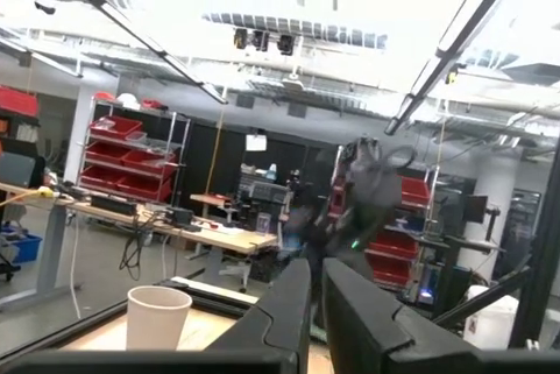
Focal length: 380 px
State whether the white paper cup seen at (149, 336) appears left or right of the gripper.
left
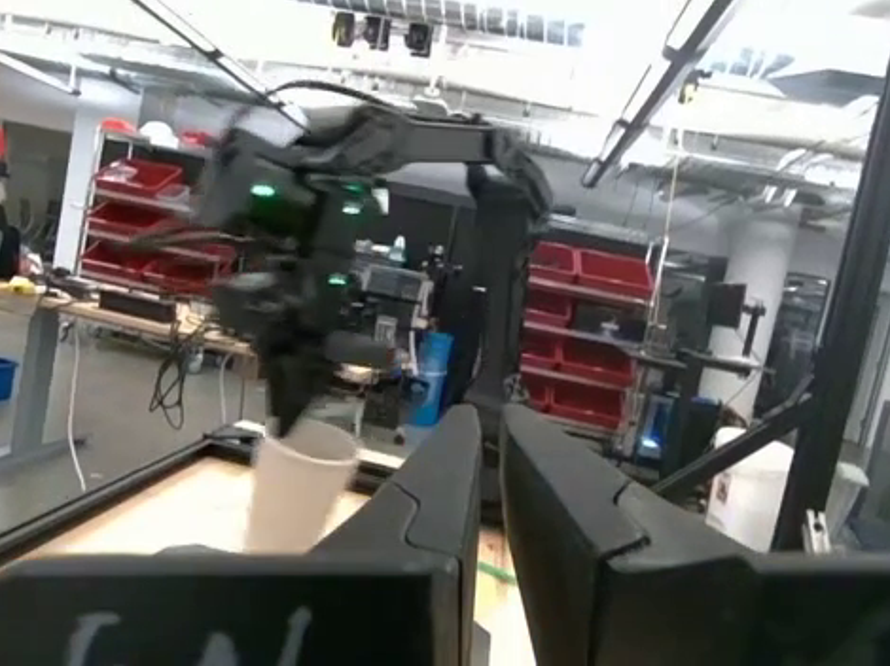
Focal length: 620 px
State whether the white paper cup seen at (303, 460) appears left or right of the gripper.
left
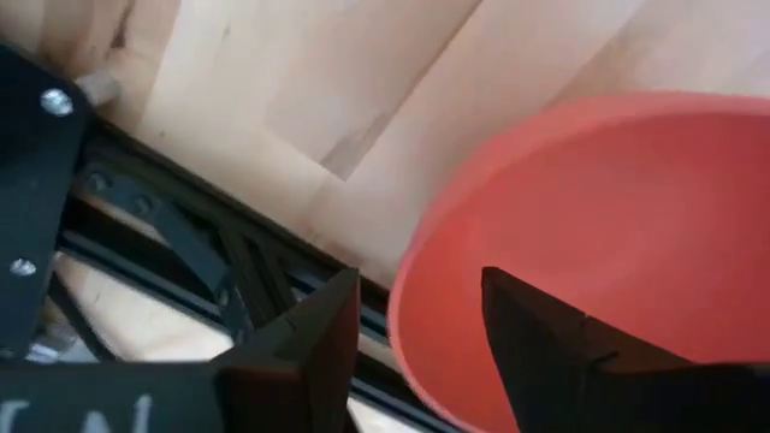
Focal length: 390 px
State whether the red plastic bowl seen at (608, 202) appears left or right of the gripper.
right
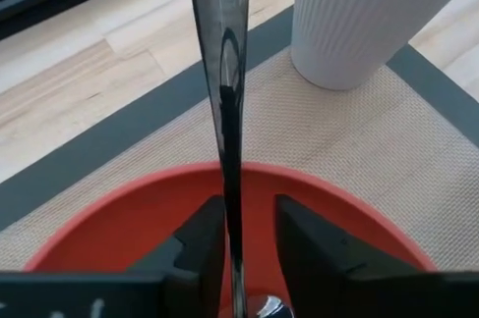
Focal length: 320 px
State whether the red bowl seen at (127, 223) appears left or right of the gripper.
left
